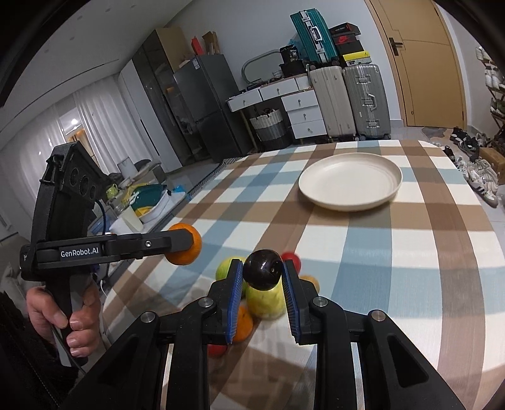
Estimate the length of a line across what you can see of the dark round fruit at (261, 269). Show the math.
True size: about 2.4 cm
Edges: (253, 287), (272, 250)
Size in the image = sqrt((272 - 253)^2 + (287 - 250)^2) = 42 px
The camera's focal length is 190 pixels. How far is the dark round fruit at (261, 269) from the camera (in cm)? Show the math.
Distance from the camera = focal length * true size / size in the image = 190 * 2.4 / 42 = 10.9 cm
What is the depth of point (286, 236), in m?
0.288
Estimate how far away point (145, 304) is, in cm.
26.6
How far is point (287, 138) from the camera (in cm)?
197.8
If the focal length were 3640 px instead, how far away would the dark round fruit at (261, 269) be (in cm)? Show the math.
Distance from the camera = focal length * true size / size in the image = 3640 * 2.4 / 42 = 208.0 cm
